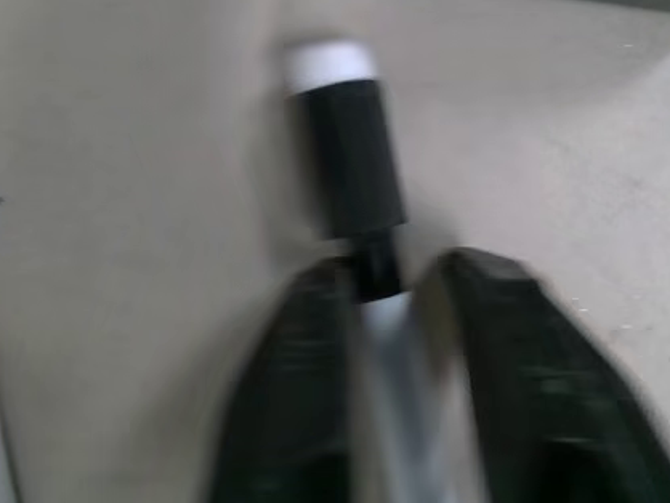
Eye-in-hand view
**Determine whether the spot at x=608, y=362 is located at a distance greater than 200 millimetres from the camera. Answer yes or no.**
No.

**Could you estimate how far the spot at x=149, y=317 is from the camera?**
11.2 centimetres, roughly.

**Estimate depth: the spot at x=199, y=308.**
It's roughly 11.2 centimetres from the lens.

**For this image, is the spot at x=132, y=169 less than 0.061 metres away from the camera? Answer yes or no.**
No.

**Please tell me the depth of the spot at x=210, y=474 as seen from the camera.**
Roughly 6.9 centimetres from the viewpoint.

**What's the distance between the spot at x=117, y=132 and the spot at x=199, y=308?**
approx 3.4 centimetres

